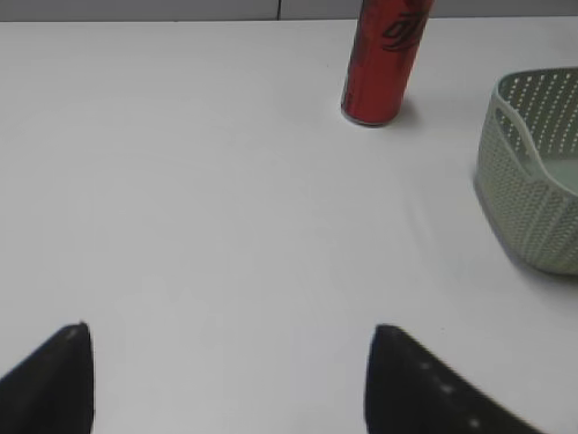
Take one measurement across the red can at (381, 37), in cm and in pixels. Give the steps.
Real size ≈ 5.4 cm
Endpoints: (356, 31), (417, 47)
Apparent size = sqrt((417 - 356)^2 + (47 - 31)^2) = 63 px
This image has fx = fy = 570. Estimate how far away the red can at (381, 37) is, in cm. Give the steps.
Distance from the camera = focal length * real size / apparent size = 570 * 5.4 / 63 = 48.9 cm
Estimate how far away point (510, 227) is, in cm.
43.4
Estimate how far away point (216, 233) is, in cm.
46.2
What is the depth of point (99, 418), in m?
0.362
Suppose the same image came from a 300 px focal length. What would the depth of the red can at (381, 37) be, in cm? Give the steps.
Distance from the camera = focal length * real size / apparent size = 300 * 5.4 / 63 = 25.7 cm
